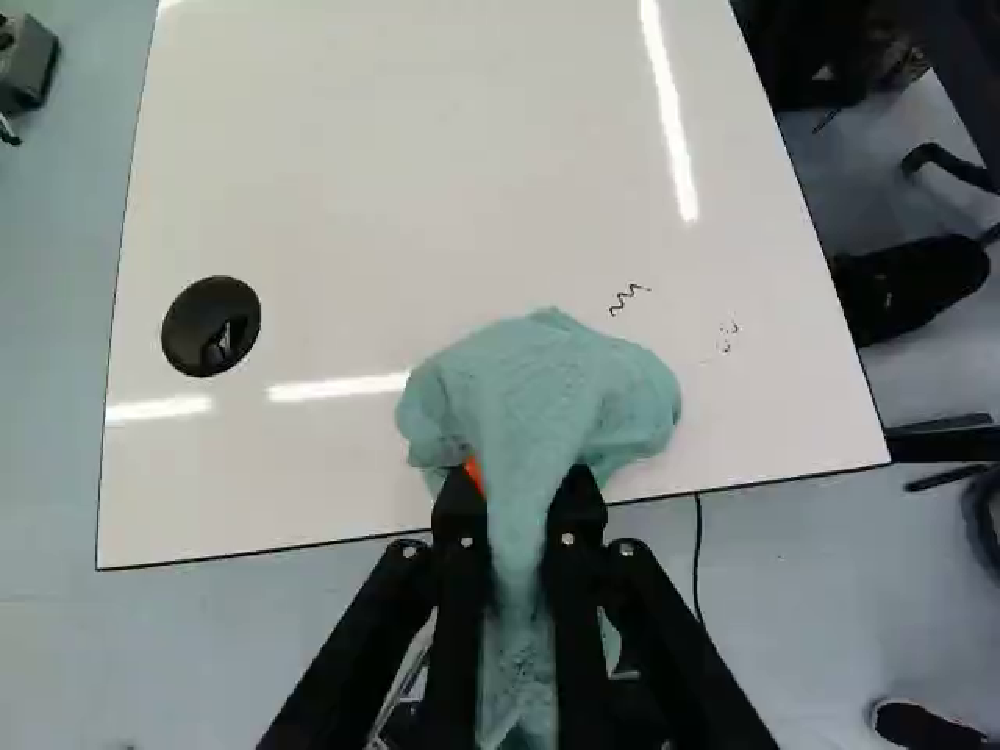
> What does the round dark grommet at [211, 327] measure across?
3.0 inches
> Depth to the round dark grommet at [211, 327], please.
11.7 inches
